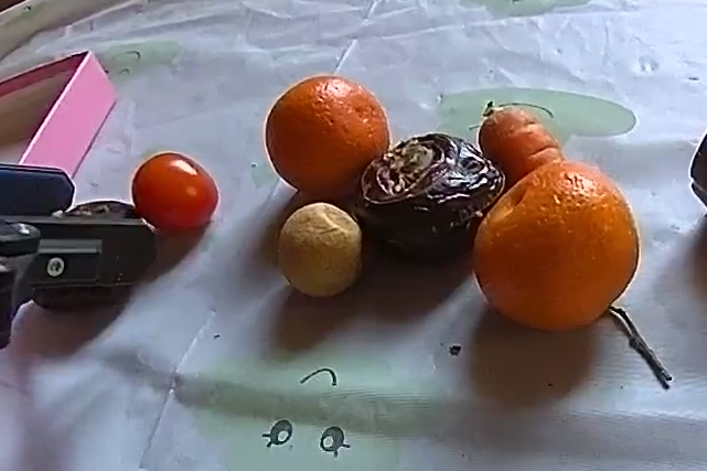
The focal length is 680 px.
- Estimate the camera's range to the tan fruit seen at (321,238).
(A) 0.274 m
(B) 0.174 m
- B
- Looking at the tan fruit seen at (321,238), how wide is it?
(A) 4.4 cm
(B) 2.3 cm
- B
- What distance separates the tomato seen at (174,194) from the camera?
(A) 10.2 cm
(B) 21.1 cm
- B
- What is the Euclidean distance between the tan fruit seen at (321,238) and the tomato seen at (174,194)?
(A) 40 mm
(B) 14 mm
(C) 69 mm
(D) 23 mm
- C
